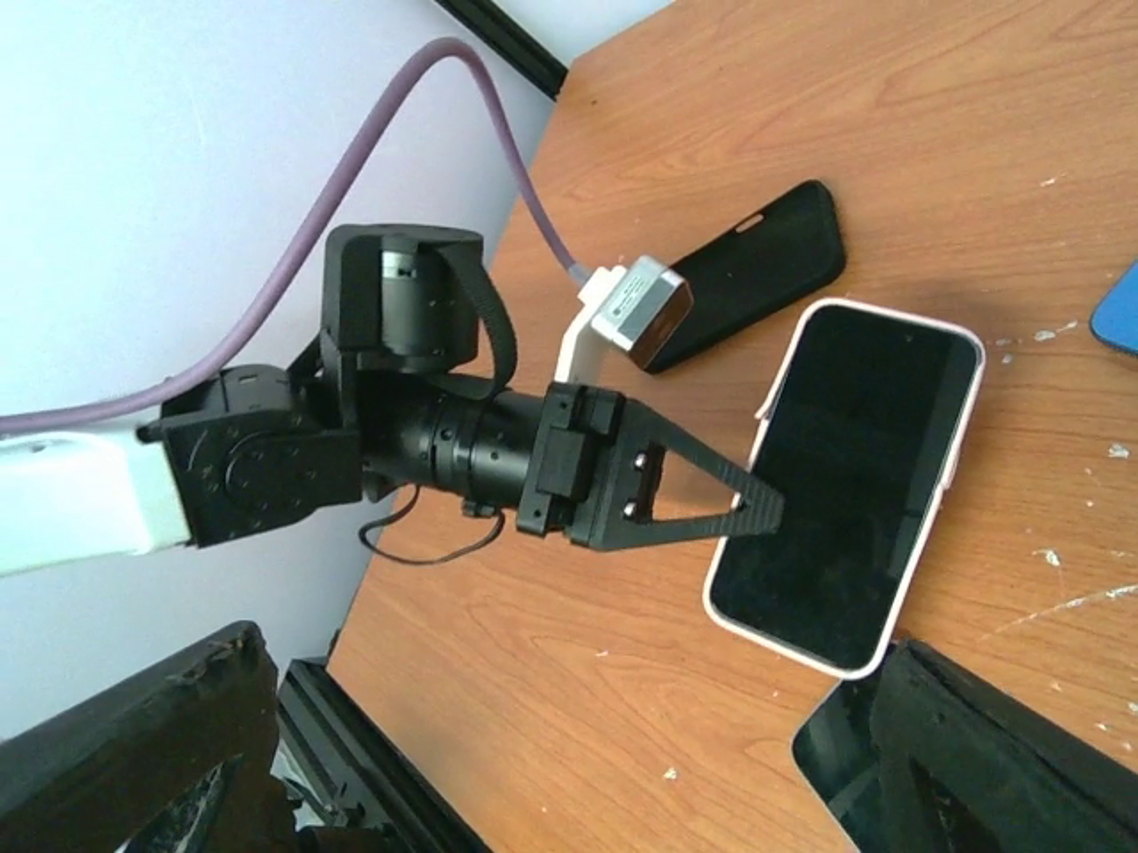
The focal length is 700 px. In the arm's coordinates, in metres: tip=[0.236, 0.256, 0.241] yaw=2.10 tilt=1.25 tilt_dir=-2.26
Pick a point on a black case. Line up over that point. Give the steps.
Black case: pixel (747, 267)
Going straight down, the gripper lands at: (1090, 808)
Error right in the image: about -0.072 m
Error up in the image: about 0.303 m
Image right, in the arm's axes = (cos(yaw), sin(yaw)) = (cos(2.10), sin(2.10)) = (-0.505, 0.863)
Image up, in the arm's axes = (-sin(yaw), cos(yaw)) = (-0.863, -0.505)
Move = error right * image right + error up * image up = -0.072 * (-0.505, 0.863) + 0.303 * (-0.863, -0.505) = (-0.225, -0.215) m
Target = tip + move = (0.236, 0.256) + (-0.225, -0.215) = (0.011, 0.041) m
Length of the move = sqrt((-0.225)^2 + (-0.215)^2) = 0.311 m
Lined up already (within 0.02 m)? 0.311 >= 0.02, so no
